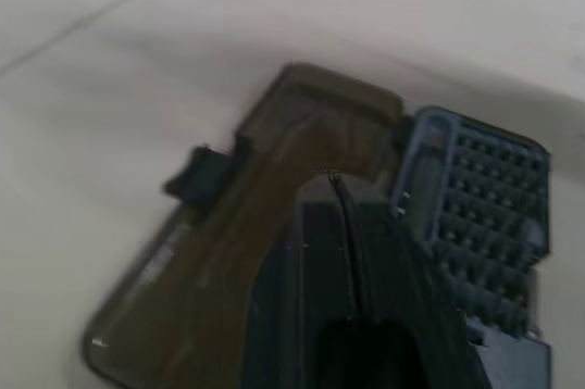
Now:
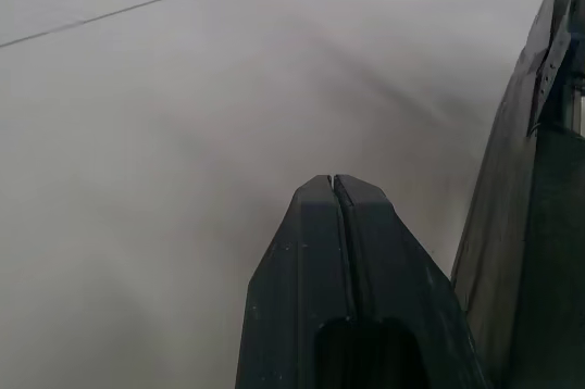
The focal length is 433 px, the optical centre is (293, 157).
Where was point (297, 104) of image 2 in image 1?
[125, 169]
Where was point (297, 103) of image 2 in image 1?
[125, 168]
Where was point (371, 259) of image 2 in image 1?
on the gripper
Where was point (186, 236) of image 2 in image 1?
[3, 355]
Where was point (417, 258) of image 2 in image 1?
on the gripper
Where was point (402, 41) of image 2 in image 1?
[243, 61]
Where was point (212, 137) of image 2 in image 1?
[34, 234]
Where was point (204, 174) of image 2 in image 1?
[25, 278]
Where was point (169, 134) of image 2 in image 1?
out of view
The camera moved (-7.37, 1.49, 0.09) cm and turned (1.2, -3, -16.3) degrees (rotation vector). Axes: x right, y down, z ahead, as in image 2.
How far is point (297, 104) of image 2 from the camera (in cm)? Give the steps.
Same point in image 1: (125, 169)
Lens distortion: small
With the camera's turn undone = (125, 169) rotated by (-1.2, 3, 16.3) degrees = (152, 134)
Parallax in x = 152 - 297 = -145 px
Pixels from centre = 152 - 293 = -141 px
Depth = (focal length × move right - pixels from centre × move ahead) / parallax = (433 × (-7.37) - (-141) × 0.09) / (-145) = (-3191.21 - (-12.69)) / (-145) = -3178.52 / (-145) = 21.9 cm
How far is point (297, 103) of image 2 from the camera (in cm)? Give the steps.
Same point in image 1: (125, 168)
Lens distortion: small
With the camera's turn undone = (125, 168) rotated by (-1.2, 3, 16.3) degrees = (153, 133)
Parallax in x = 153 - 297 = -144 px
Pixels from centre = 153 - 293 = -140 px
Depth = (focal length × move right - pixels from centre × move ahead) / parallax = (433 × (-7.37) - (-140) × 0.09) / (-144) = (-3191.21 - (-12.6)) / (-144) = -3178.61 / (-144) = 22.1 cm
